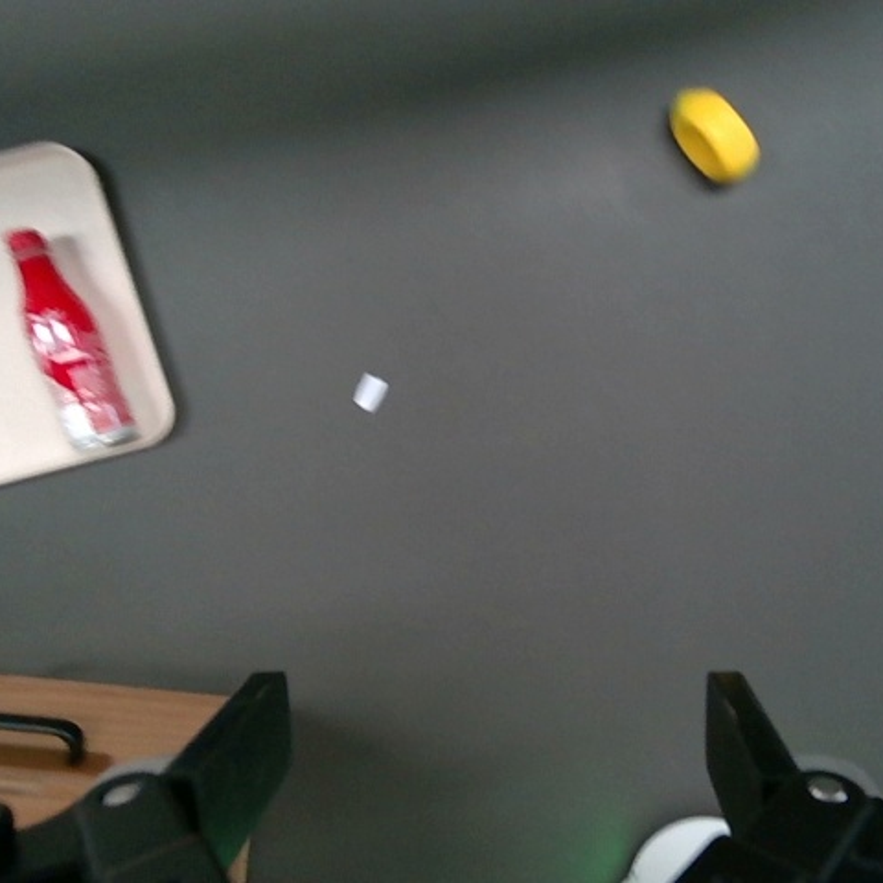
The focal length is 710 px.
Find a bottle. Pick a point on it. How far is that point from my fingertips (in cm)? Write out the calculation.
Where the fingertips would meet: pixel (489, 686), depth ≈ 15.5 cm
Bottle: pixel (67, 341), depth ≈ 59.7 cm
Forward = object depth − fingertip depth = 59.7 − 15.5 = 44.2 cm
Right of the fingertips ≈ -38.7 cm
Down from the fingertips ≈ -14.0 cm
Total distance = √(forward² + right² + down²) = √(44.2² + (-38.7)² + (-14.0)²) = 60.4 cm
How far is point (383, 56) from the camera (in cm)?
61.3
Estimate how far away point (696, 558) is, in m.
0.683
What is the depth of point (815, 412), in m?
0.672
